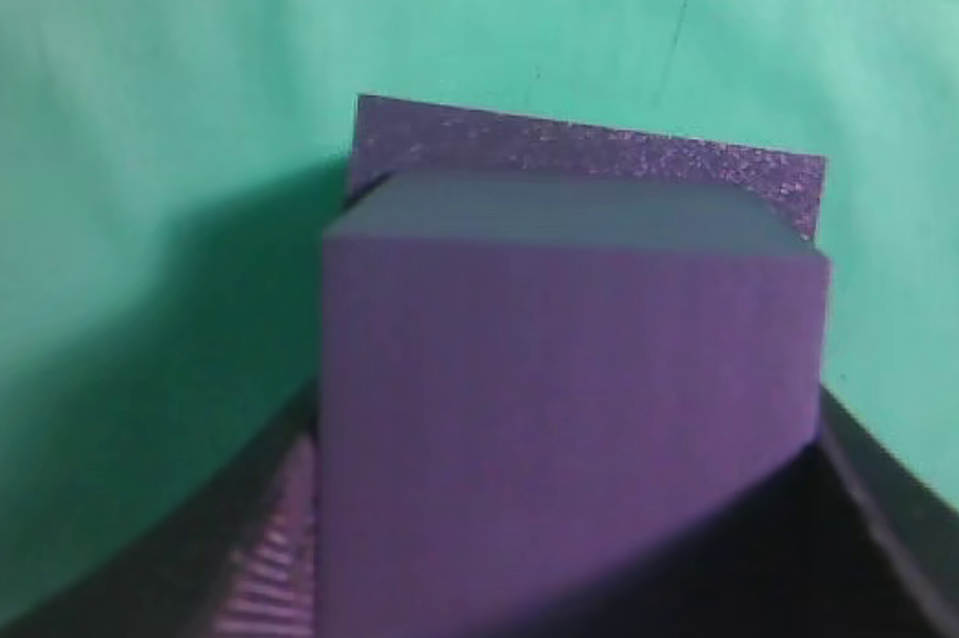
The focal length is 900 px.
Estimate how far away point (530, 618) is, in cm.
9.8
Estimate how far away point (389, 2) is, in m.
0.229
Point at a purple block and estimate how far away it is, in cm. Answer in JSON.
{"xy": [571, 363], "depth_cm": 9.5}
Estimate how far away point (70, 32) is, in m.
0.235
